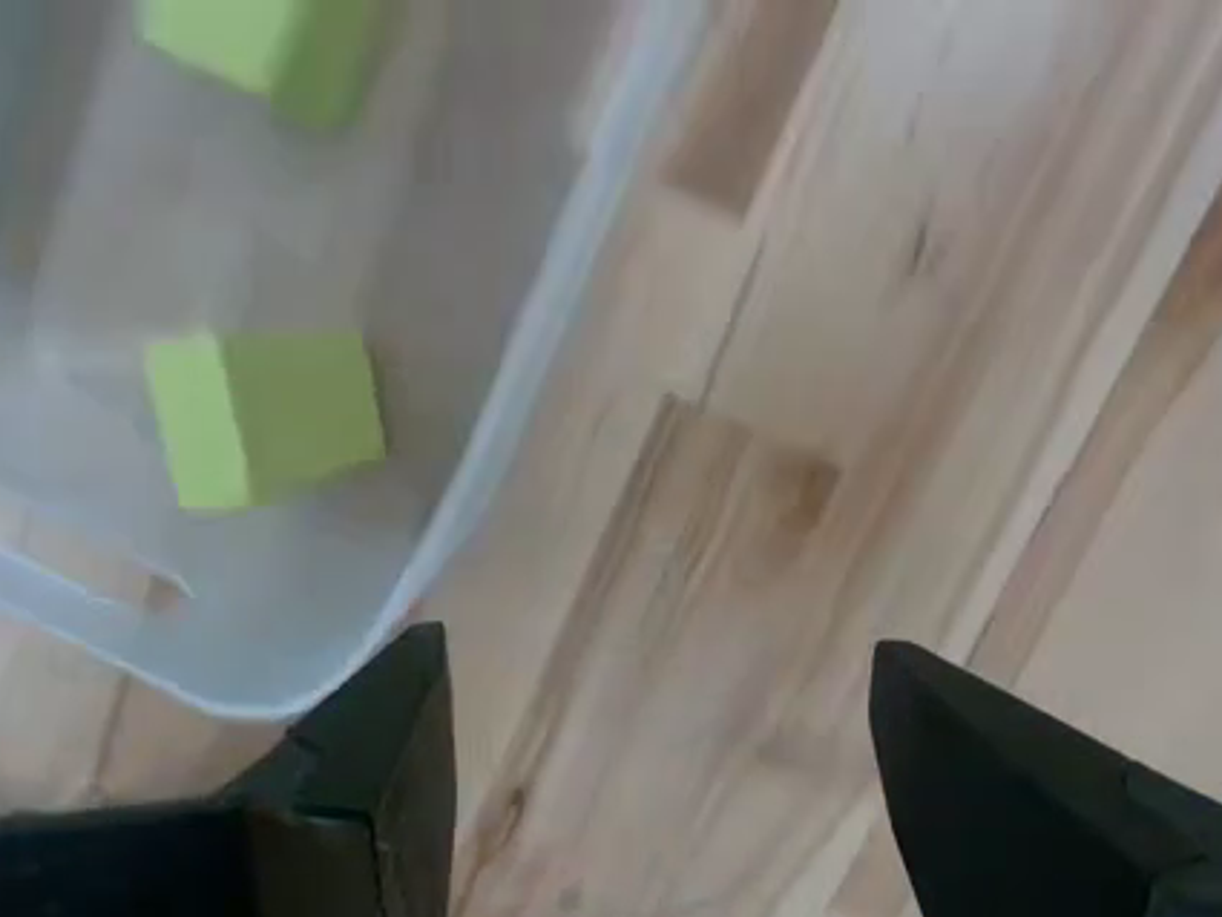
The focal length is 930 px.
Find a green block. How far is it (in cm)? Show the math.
Pixel: (265, 398)
Endpoints: (252, 335), (284, 496)
Span in pixels = √((284 − 252)² + (496 − 335)²) = 164 px
True span ≈ 2.7 cm
Depth = focal length × true span / span in pixels = 930 × 2.7 / 164 = 15.3 cm
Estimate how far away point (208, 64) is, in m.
0.175
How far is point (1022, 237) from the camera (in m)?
0.191
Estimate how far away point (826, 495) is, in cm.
20.3
